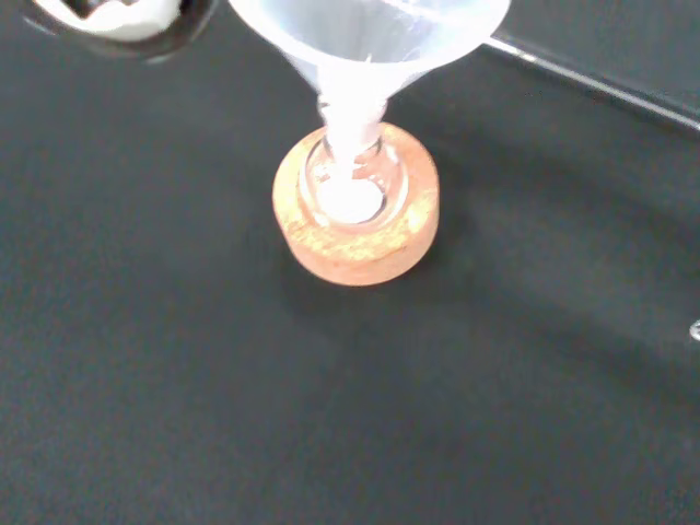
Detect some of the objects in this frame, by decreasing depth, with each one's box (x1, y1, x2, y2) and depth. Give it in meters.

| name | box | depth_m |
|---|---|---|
| white powder | [317, 178, 384, 224] | 0.301 |
| cork ring stand | [272, 124, 439, 287] | 0.300 |
| round-bottom glass flask | [299, 97, 409, 233] | 0.297 |

